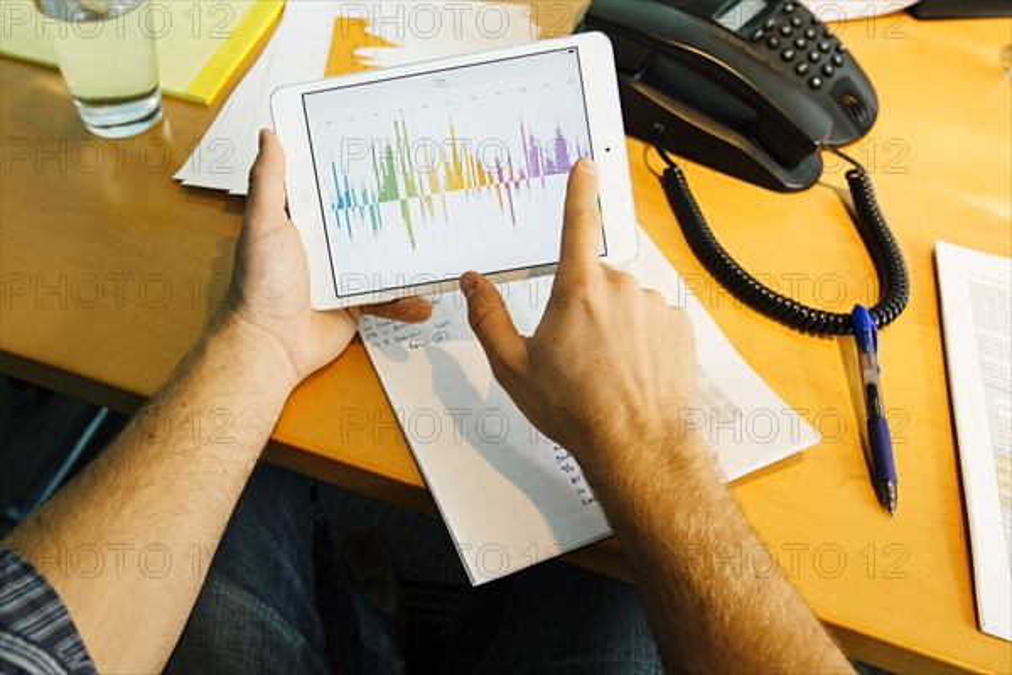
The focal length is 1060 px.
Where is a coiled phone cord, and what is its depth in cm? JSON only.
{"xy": [771, 297], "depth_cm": 70.1}
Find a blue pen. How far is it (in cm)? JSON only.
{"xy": [874, 407], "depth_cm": 65.7}
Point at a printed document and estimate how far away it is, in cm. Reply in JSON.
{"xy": [982, 414], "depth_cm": 66.5}
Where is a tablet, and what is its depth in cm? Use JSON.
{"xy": [451, 169], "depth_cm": 68.6}
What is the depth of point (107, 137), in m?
0.774
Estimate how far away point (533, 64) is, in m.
0.681
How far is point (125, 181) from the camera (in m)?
0.750
